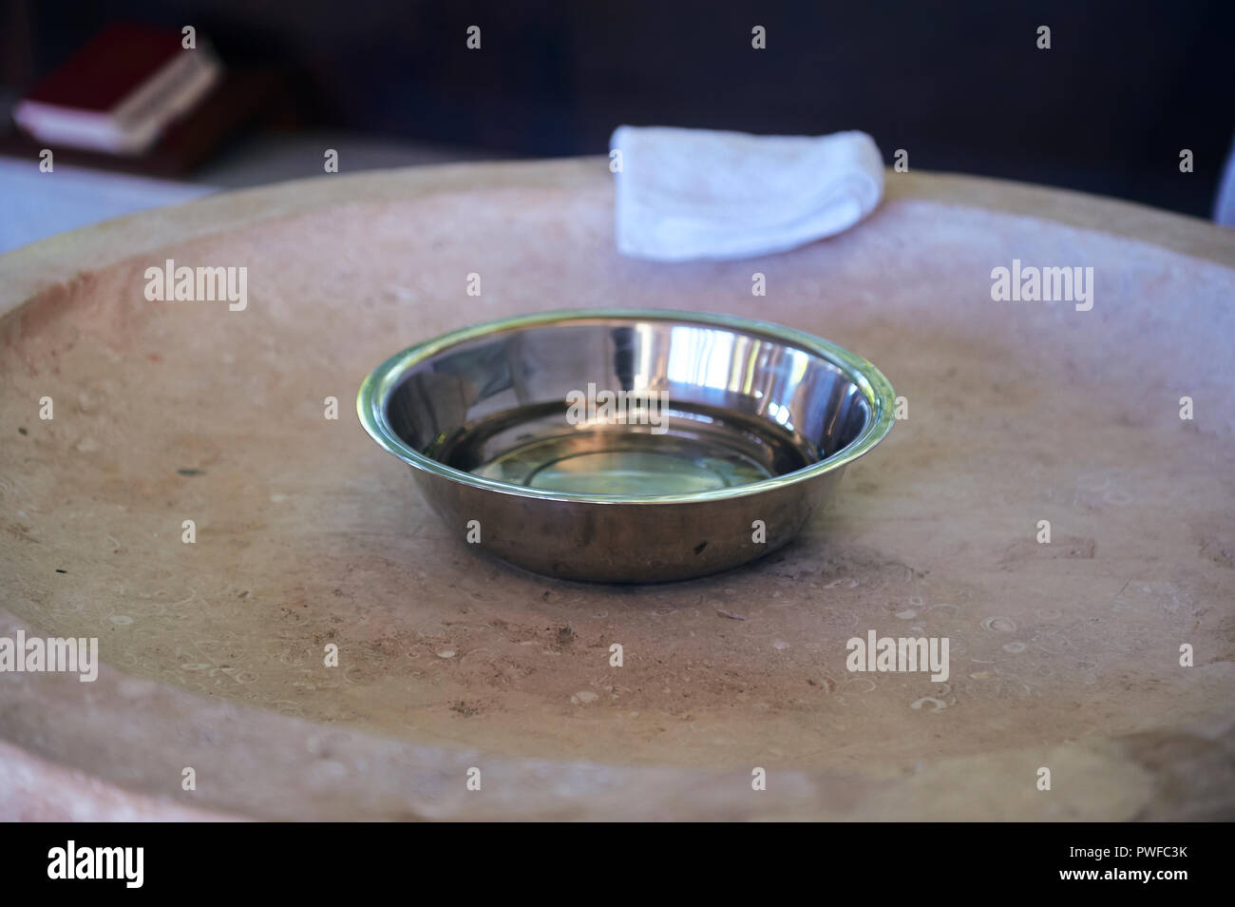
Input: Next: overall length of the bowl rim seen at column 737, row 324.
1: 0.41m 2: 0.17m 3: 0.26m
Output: 3
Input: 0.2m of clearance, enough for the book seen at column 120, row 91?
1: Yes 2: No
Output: 1
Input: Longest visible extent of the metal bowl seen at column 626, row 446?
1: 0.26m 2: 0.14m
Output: 1
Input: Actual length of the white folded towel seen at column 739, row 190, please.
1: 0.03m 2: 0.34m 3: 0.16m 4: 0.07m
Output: 3
